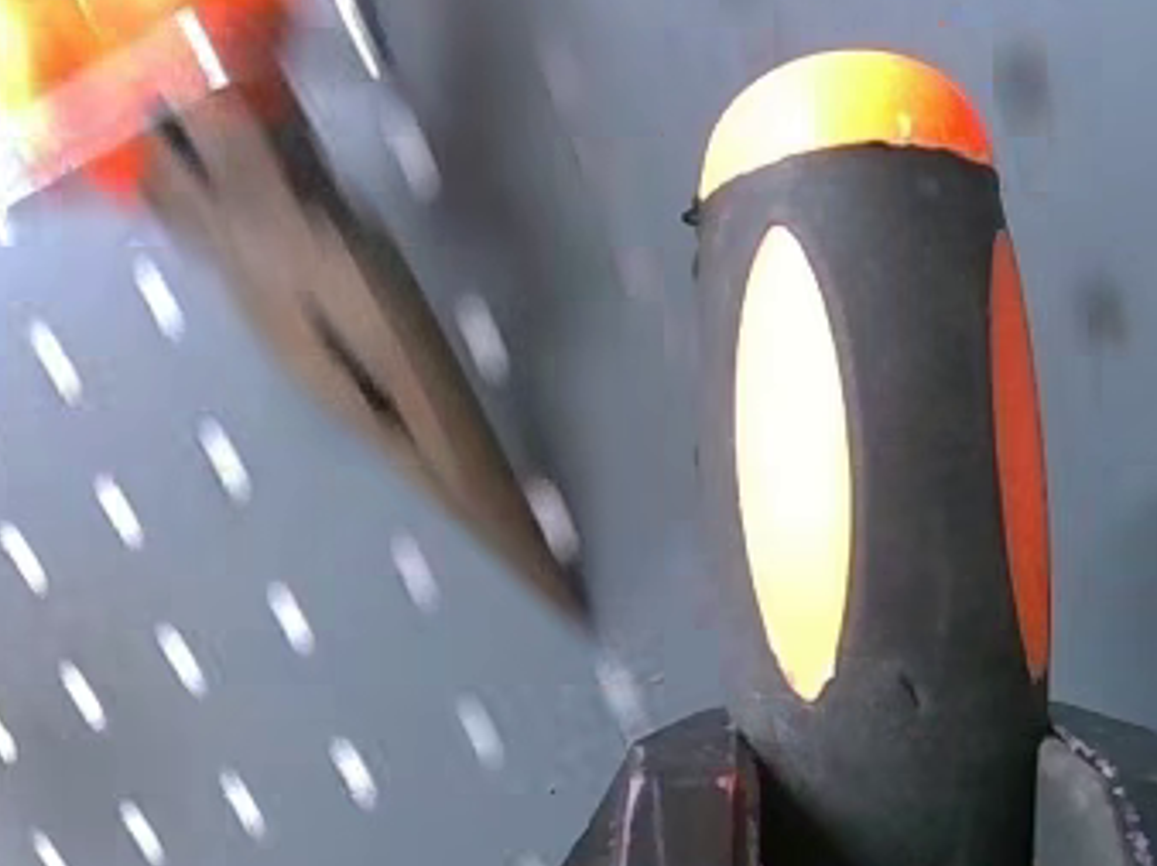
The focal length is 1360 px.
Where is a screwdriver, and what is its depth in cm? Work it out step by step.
Pixel: (867, 460)
Edge pixels: (731, 710), (1044, 685)
Apparent span = sqrt((1044 - 731)^2 + (710 - 685)^2) = 314 px
Physical span ≈ 2.1 cm
Distance from the camera = focal length * physical span / apparent span = 1360 * 2.1 / 314 = 9.1 cm
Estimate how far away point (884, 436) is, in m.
0.085
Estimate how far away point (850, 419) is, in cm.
8.5
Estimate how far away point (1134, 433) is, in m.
0.152
